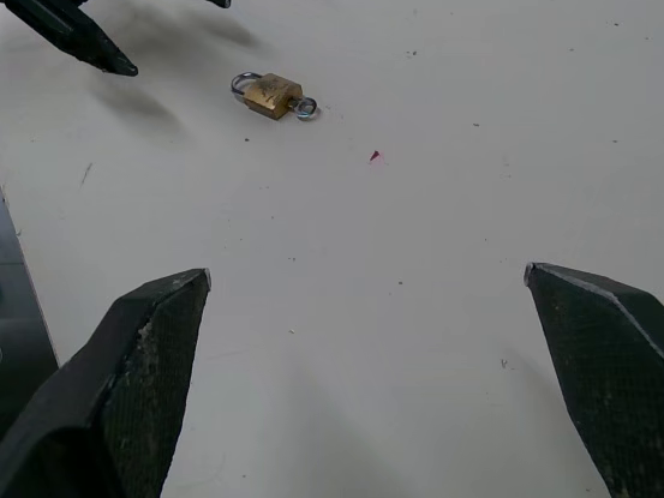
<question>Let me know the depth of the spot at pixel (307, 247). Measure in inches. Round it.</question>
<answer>8 in</answer>
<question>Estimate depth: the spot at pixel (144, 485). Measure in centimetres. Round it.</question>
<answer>7 cm</answer>
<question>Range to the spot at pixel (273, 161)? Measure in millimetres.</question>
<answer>232 mm</answer>
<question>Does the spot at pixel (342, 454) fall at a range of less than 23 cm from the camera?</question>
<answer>Yes</answer>
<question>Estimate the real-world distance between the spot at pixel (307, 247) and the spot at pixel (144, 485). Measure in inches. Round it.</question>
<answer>5 in</answer>
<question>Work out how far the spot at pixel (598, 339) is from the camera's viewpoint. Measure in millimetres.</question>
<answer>77 mm</answer>
